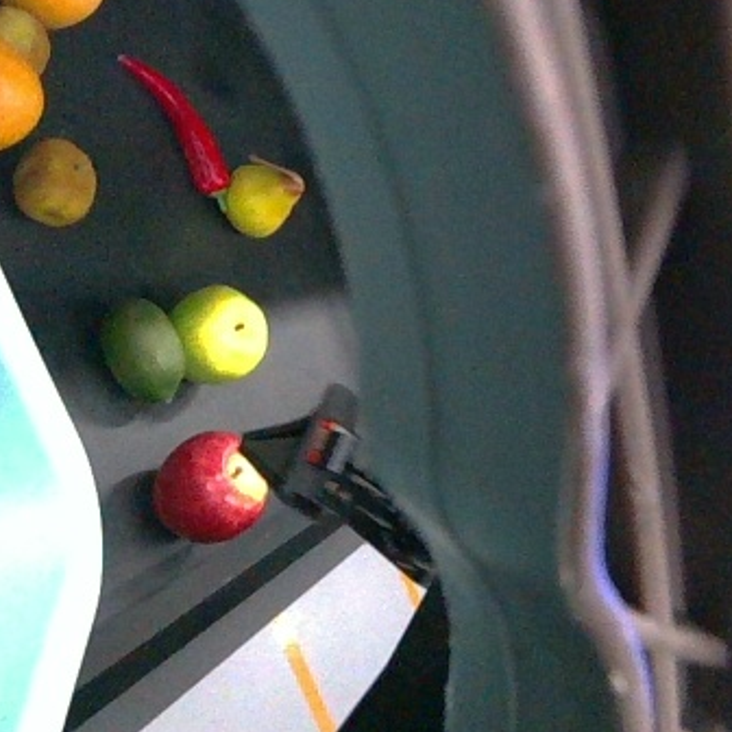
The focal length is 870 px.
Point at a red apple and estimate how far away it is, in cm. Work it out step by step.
Location: (210, 491)
Opposite edges: (181, 446), (233, 536)
Size in pixels = sqrt((233 - 181)**2 + (536 - 446)**2) = 104 px
True size ~ 7.3 cm
Distance from the camera = focal length * true size / size in pixels = 870 * 7.3 / 104 = 61.1 cm
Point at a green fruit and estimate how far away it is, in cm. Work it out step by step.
Location: (142, 347)
Opposite edges: (118, 307), (170, 398)
Size in pixels = sqrt((170 - 118)**2 + (398 - 307)**2) = 105 px
True size ~ 7.5 cm
Distance from the camera = focal length * true size / size in pixels = 870 * 7.5 / 105 = 62.1 cm
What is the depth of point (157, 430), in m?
0.646
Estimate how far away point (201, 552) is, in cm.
63.9
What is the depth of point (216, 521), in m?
0.600
